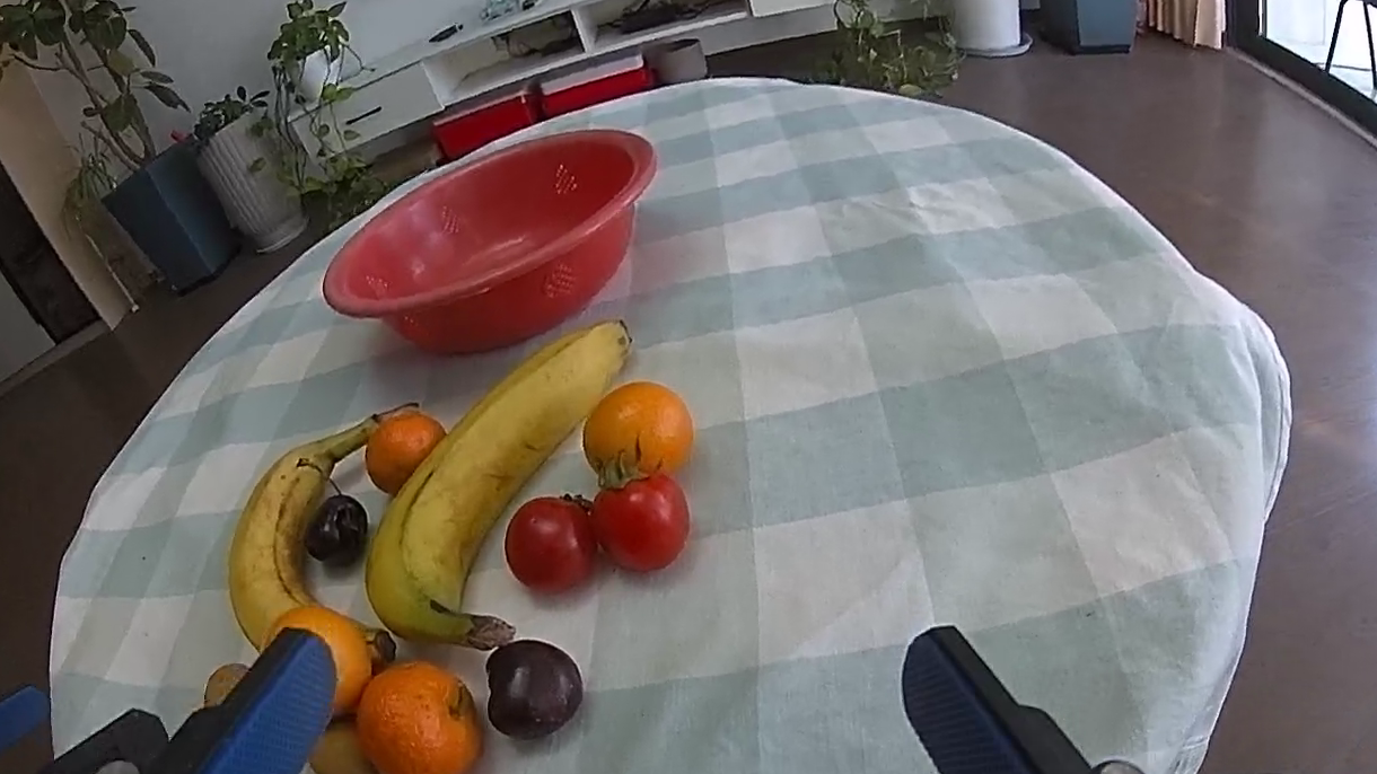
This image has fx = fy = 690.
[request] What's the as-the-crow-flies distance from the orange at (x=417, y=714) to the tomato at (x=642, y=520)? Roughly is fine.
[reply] It comes to 88 millimeters.
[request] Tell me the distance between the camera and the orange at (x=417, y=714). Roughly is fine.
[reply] Roughly 174 millimeters from the viewpoint.
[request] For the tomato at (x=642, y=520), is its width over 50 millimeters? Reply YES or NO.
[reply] NO
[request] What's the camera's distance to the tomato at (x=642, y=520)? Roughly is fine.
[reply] Approximately 209 millimeters.
